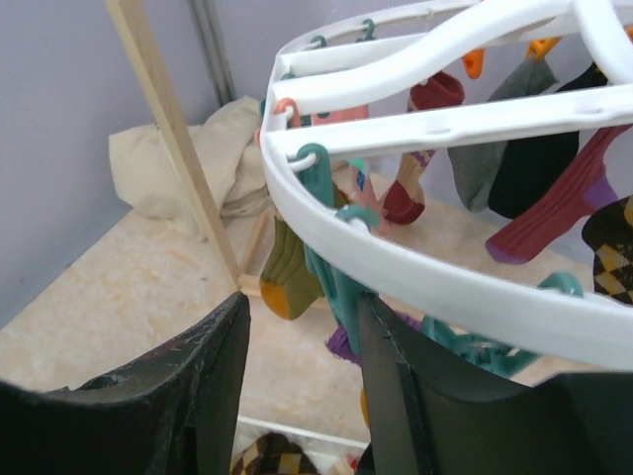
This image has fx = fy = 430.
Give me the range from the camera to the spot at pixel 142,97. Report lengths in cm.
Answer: ~75cm
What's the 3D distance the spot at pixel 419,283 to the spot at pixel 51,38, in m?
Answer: ~0.67m
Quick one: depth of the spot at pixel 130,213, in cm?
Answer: ~76cm
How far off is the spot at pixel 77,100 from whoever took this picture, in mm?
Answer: ~648mm
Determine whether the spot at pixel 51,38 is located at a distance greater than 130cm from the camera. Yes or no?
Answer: No
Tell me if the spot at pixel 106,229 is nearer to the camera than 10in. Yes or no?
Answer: No
